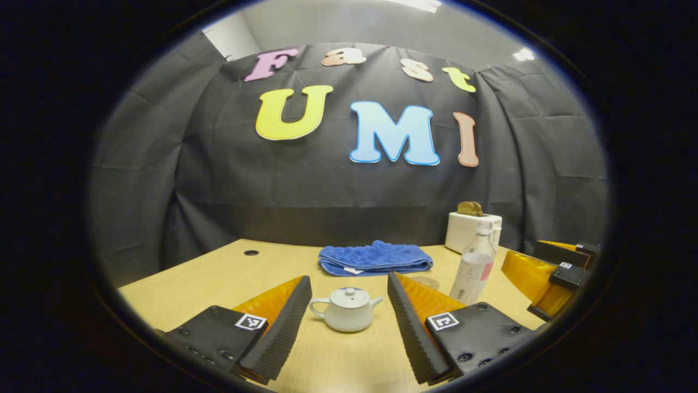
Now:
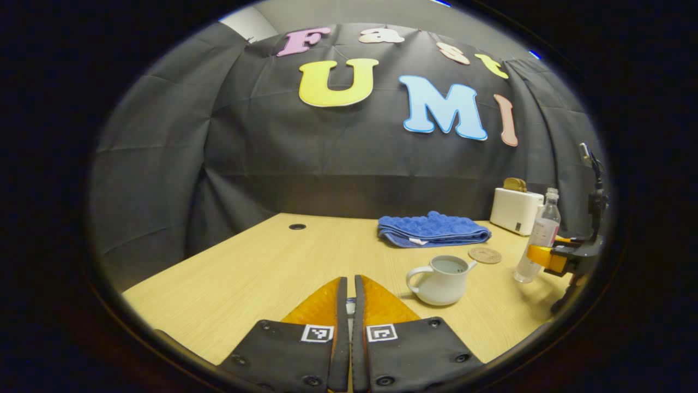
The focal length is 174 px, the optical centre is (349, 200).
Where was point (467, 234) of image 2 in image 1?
[405, 263]
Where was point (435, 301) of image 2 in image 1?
[339, 327]
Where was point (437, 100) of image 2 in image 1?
[387, 126]
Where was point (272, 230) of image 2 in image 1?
[228, 255]
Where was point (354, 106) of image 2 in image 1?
[303, 139]
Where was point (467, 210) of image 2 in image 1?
[418, 236]
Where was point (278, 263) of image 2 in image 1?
[226, 284]
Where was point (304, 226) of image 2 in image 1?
[257, 252]
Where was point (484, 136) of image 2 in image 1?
[436, 161]
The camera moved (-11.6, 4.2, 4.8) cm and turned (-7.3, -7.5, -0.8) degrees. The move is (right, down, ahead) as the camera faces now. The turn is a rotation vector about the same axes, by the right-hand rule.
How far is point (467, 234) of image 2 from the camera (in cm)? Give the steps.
In image 1: (405, 263)
Lens distortion: too large to triangulate
Depth by eye ≈ 40.9 cm
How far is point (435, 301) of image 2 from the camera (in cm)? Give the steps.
In image 1: (339, 327)
Lens distortion: too large to triangulate
Depth by eye ≈ 19.0 cm
